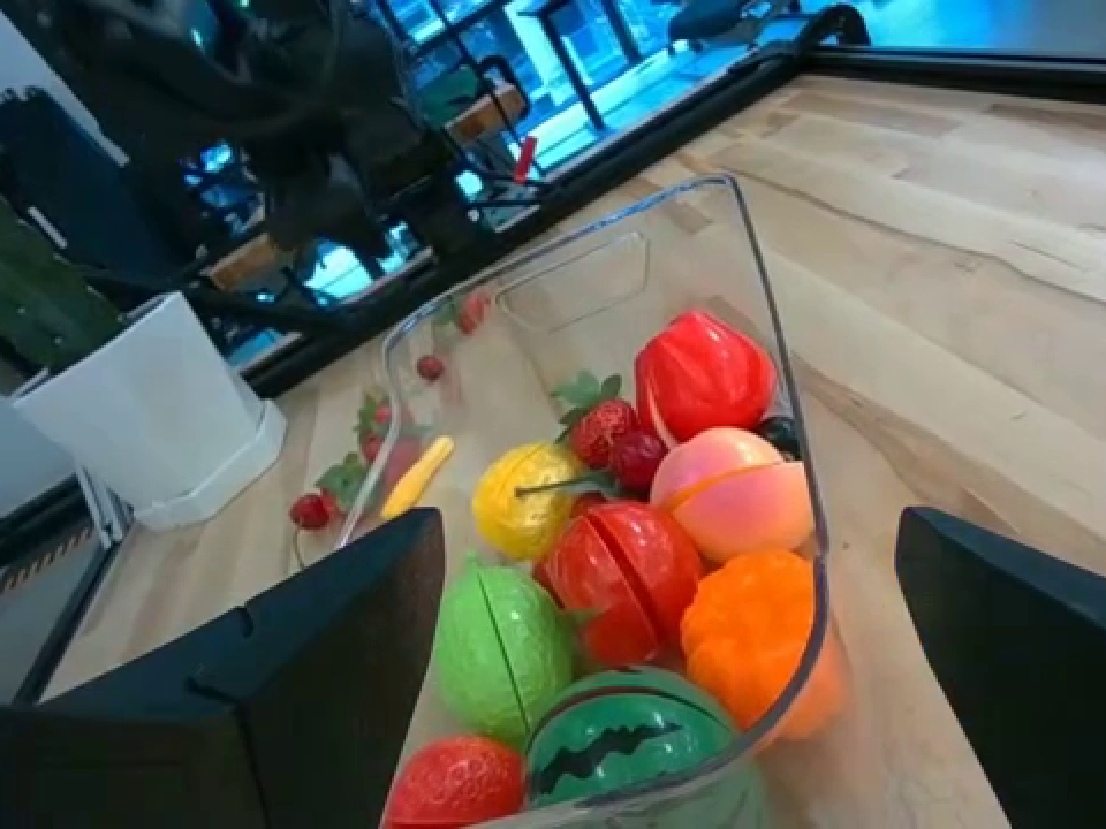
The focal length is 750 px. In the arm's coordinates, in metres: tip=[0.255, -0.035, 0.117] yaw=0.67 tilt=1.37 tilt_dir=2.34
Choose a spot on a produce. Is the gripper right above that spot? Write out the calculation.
Produce: pixel (503, 648)
Going straight down, the gripper lands: below the picture
Offset right in the picture ≈ -0.097 m
Offset up in the picture ≈ 0.078 m
Picture right, in the arm's axes = (cos(yaw), sin(yaw)) = (cos(0.67), sin(0.67)) = (0.784, 0.621)
Picture up, in the arm's axes = (-sin(yaw), cos(yaw)) = (-0.621, 0.784)
Move = offset right · picture right + offset up · picture up = -0.097 · (0.784, 0.621) + 0.078 · (-0.621, 0.784) = (-0.124, 0.001) m
Goal = tip + move = (0.255, -0.035) + (-0.124, 0.001) = (0.131, -0.034) m
Length of the move = √((-0.124)² + 0.001²) = 0.124 m
Lined up (within 0.02 m)? 0.124 ≥ 0.02, so no
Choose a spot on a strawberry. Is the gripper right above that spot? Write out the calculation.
Strawberry: pixel (637, 457)
Going straight down, the gripper lands: below the picture
Offset right in the picture ≈ -0.049 m
Offset up in the picture ≈ 0.152 m
Picture right, in the arm's axes = (cos(yaw), sin(yaw)) = (cos(0.67), sin(0.67)) = (0.784, 0.621)
Picture up, in the arm's axes = (-sin(yaw), cos(yaw)) = (-0.621, 0.784)
Move = offset right · picture right + offset up · picture up = -0.049 · (0.784, 0.621) + 0.152 · (-0.621, 0.784) = (-0.133, 0.089) m
Goal = tip + move = (0.255, -0.035) + (-0.133, 0.089) = (0.122, 0.054) m
Length of the move = √((-0.133)² + 0.089²) = 0.160 m
Lined up (within 0.02 m)? 0.160 ≥ 0.02, so no
